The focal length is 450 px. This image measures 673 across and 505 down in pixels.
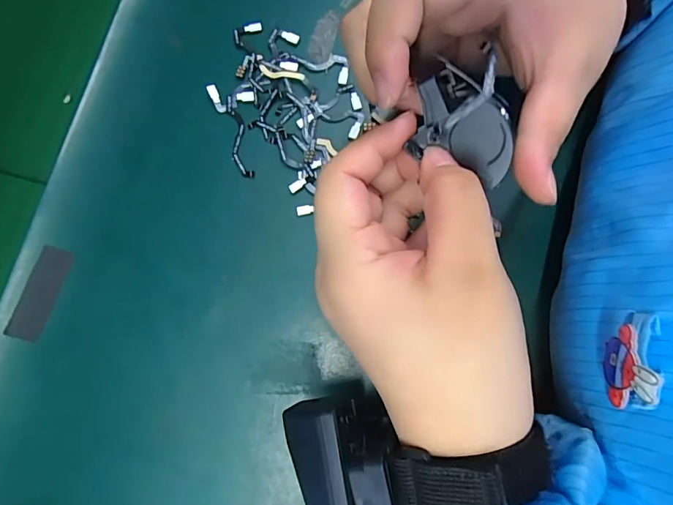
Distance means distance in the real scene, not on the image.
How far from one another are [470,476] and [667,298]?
0.095 metres

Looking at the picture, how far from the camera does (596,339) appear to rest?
0.586ft

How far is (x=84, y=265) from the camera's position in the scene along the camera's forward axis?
258 millimetres

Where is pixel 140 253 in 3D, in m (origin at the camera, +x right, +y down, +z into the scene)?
(-0.113, 0.001, 0.258)

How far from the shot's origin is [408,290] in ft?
0.508

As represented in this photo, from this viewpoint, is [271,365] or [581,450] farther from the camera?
[271,365]

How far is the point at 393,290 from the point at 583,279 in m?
0.095

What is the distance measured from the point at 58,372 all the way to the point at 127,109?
0.158 metres

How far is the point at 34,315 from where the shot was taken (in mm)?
254

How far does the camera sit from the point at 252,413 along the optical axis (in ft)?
0.816

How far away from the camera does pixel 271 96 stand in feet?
0.894

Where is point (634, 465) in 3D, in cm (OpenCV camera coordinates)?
(10.1, 7.2, 14.9)

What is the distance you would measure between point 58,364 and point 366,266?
0.197 metres

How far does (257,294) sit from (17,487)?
160 mm

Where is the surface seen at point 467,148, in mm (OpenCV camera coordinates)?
(54, -42, 182)

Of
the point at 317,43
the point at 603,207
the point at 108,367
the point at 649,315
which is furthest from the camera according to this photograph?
the point at 317,43

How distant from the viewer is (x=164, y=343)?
254 millimetres

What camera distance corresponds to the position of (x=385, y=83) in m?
0.161

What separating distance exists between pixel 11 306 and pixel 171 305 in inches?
3.50

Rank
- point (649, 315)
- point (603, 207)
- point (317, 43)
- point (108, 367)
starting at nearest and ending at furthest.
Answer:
point (649, 315) → point (603, 207) → point (108, 367) → point (317, 43)

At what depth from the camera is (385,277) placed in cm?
15.8

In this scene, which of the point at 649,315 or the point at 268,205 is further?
the point at 268,205

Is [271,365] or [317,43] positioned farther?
[317,43]
